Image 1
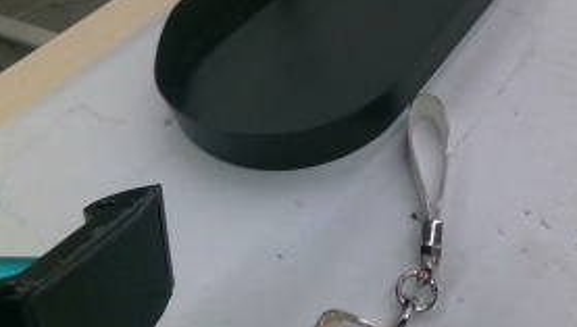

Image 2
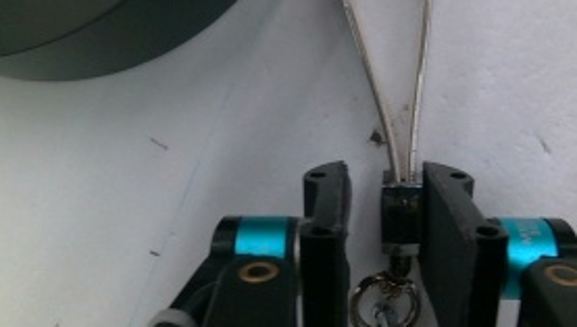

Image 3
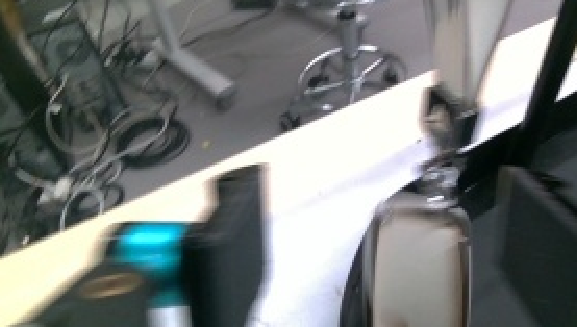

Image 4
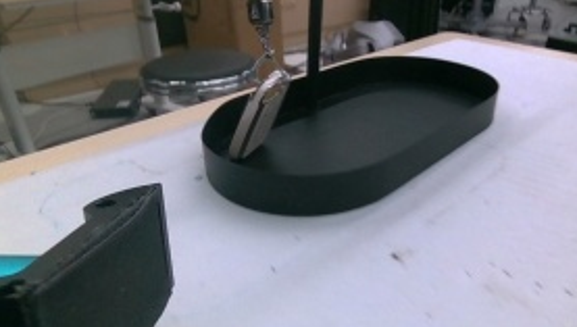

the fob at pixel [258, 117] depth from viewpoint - 346mm
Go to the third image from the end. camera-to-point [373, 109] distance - 111mm
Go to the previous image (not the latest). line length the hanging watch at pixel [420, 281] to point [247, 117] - 1369mm
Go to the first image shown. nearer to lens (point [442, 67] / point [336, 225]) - Point [336, 225]
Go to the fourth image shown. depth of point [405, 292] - 221mm
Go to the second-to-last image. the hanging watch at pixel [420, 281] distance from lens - 167mm
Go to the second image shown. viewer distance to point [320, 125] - 115mm
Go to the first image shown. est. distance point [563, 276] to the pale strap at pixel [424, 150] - 90mm
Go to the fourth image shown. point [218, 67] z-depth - 1278mm
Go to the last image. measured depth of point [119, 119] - 2245mm
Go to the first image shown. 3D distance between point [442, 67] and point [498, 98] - 40mm
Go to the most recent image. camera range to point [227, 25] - 2291mm
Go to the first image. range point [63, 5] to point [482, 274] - 1866mm
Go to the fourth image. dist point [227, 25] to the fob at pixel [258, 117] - 2065mm
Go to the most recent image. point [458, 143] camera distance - 355mm
